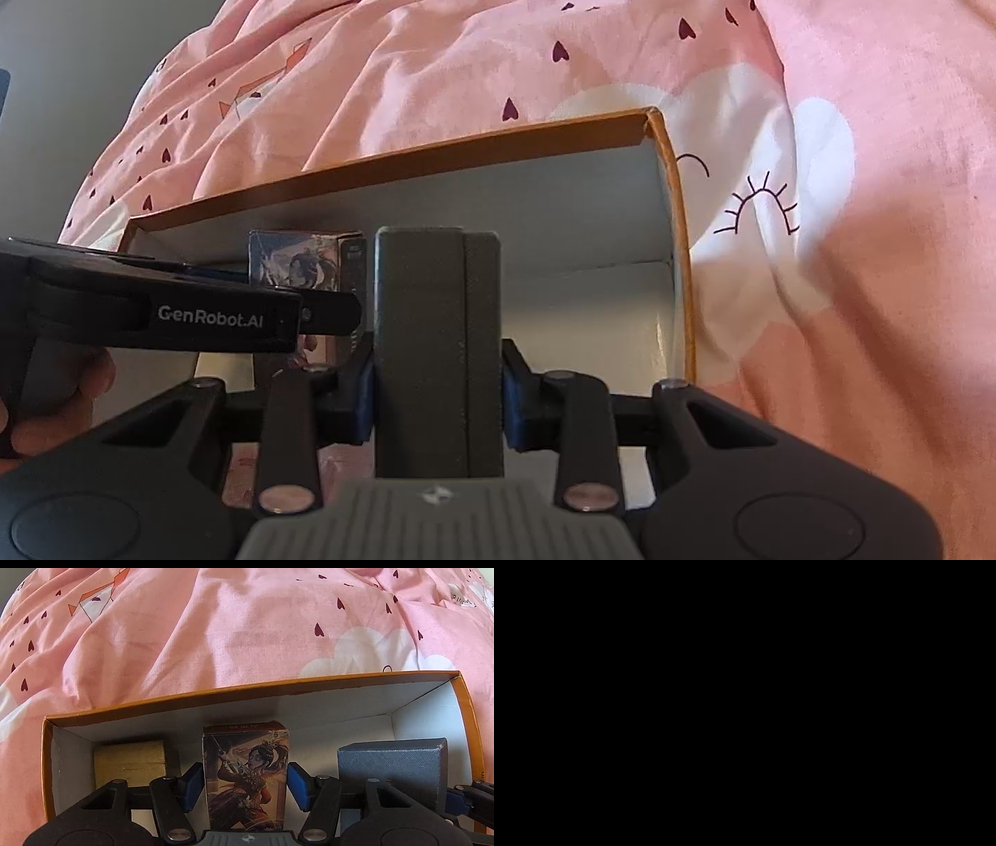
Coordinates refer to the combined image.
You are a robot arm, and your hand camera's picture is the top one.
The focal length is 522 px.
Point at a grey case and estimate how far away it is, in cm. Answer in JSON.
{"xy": [439, 348], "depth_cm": 11.6}
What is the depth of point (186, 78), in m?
0.51
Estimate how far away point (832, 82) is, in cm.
17.9
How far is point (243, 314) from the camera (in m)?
0.15
